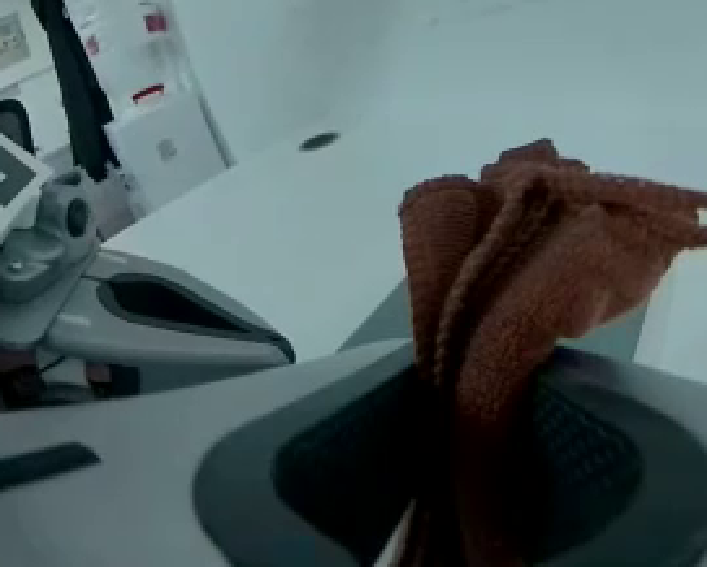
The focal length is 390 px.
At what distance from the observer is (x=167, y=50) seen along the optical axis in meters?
1.131

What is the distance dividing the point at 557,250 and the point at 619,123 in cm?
36.0

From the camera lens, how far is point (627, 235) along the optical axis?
7.8 cm

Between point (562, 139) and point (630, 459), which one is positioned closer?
point (630, 459)

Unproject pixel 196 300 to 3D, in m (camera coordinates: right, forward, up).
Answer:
(-0.081, 0.214, -0.011)

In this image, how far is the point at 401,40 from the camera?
18.86 inches

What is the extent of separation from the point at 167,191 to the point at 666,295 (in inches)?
54.87

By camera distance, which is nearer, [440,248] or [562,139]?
[440,248]

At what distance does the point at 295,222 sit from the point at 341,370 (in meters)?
0.337

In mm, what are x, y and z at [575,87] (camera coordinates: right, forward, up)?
(234, 337, 204)

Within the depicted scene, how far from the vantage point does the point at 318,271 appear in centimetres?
34.6

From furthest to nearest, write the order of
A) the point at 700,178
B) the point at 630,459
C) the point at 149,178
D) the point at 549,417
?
the point at 149,178, the point at 700,178, the point at 549,417, the point at 630,459

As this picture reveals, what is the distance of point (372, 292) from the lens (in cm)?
30.1

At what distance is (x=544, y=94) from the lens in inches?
14.63

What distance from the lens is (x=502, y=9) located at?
33.8cm

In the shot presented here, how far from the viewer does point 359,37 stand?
1.754 feet

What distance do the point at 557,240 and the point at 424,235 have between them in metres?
0.033

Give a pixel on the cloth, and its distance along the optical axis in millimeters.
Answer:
(495, 331), 88 millimeters
